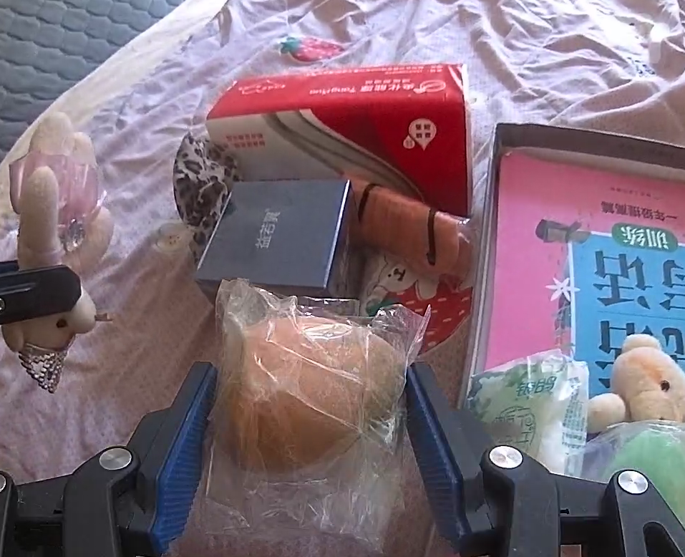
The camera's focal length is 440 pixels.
**Question:** Report the depth value at the bed @ [573, 40]. Use millimeters.
**Answer:** Approx. 396 mm

**Question:** What depth would a depth sensor at the camera report for the bagged orange bun @ [305, 399] (millimeters)?
**Answer:** Approx. 98 mm

**Question:** Guess how far the point at [453, 515] is from the lens. Use millimeters.
**Answer:** Approx. 71 mm

**Question:** Need to know the nearer one: the point at [184, 411] or the point at [549, 399].
**Answer:** The point at [184, 411]

**Question:** the point at [640, 64] vs the point at [74, 8], which is further away
**Answer:** The point at [74, 8]

**Question:** Which has the larger depth value, the point at [414, 91] or the point at [499, 68]?
**Answer:** The point at [499, 68]

**Question:** How distant is the bagged orange bun @ [305, 399] from the bed @ [573, 40] (millimeters)?
**Answer:** Approx. 497 mm

